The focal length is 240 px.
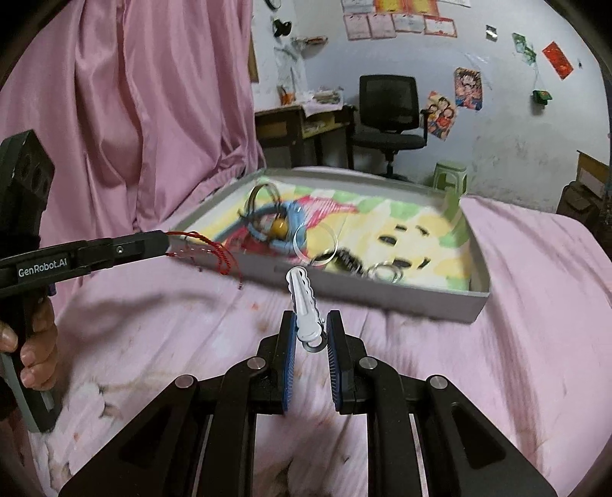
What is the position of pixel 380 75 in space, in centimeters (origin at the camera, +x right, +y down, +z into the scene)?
(55.1, -138.6, 132.0)

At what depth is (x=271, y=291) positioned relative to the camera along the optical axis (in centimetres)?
21.6

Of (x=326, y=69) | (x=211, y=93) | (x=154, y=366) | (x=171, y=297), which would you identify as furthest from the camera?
(x=326, y=69)

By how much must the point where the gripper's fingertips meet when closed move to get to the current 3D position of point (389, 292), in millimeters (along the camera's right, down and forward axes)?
(64, -9, 48)

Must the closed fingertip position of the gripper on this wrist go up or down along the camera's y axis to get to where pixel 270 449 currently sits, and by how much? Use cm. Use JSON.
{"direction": "down", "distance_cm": 7.8}

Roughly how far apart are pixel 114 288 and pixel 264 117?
0.92 m

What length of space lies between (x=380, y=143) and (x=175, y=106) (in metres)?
1.17

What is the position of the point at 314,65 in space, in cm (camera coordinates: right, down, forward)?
(5.9, -165.4, 152.1)

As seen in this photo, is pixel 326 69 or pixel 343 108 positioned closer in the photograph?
pixel 343 108

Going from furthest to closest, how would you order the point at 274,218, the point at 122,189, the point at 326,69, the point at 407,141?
the point at 326,69
the point at 407,141
the point at 122,189
the point at 274,218

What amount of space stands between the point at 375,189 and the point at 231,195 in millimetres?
238

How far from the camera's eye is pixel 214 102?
0.71 meters

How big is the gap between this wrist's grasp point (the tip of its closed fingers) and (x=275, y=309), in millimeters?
76

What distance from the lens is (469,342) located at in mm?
153

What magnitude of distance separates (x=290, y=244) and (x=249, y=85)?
97.5 cm

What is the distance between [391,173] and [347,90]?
82.6 cm

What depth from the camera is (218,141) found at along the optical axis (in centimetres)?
78.7

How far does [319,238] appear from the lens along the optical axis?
27.9 cm

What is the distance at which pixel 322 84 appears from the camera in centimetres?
160.1

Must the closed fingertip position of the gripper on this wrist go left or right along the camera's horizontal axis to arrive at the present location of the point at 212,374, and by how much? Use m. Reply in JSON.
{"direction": "left", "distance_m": 0.069}

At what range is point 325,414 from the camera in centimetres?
12.3

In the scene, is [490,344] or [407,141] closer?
[490,344]

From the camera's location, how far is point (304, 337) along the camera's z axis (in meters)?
0.11

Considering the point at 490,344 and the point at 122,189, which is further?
the point at 122,189

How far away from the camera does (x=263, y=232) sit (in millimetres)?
240

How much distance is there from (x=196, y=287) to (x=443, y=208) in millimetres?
365

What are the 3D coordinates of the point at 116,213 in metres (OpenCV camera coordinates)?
(-0.483, -0.112, 0.439)
